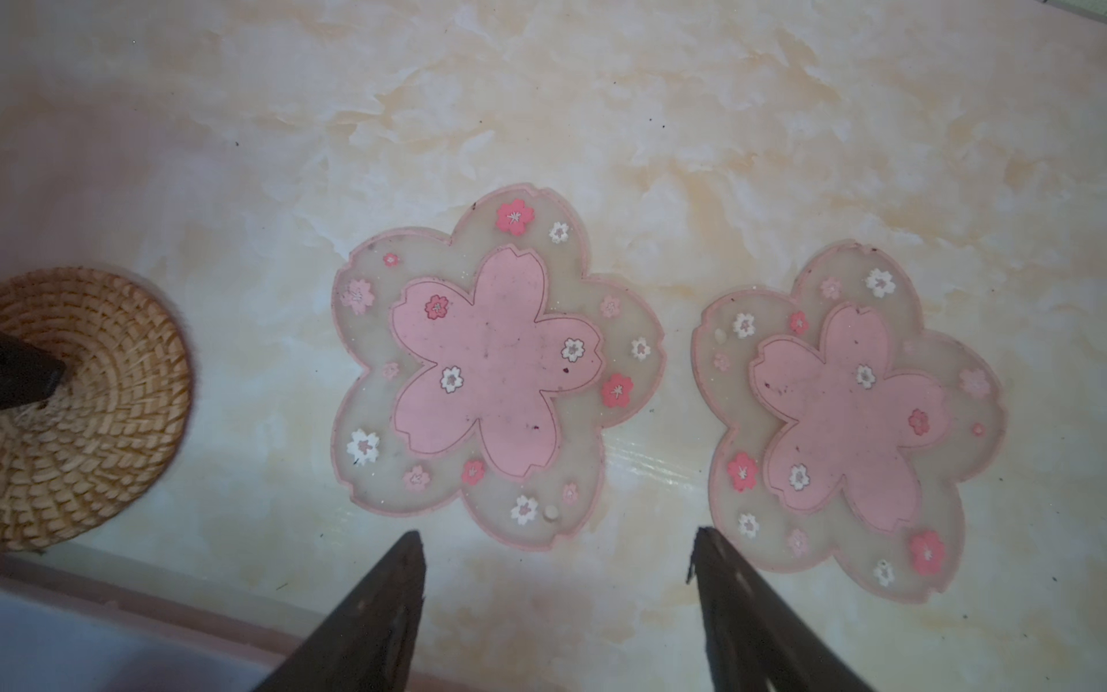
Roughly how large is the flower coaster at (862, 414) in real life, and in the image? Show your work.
Physical span ≈ 15.0 cm
Edges: (805, 568), (879, 251)
Span in the image = √((879 - 805)² + (568 - 251)²) = 326 px
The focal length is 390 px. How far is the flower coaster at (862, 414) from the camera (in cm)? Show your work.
Distance from the camera = focal length × physical span / span in the image = 390 × 15.0 / 326 = 17.9 cm
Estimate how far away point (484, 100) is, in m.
0.197
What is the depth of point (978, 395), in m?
0.191
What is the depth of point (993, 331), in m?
0.196
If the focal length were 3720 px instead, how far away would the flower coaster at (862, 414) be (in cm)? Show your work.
Distance from the camera = focal length × physical span / span in the image = 3720 × 15.0 / 326 = 171.2 cm
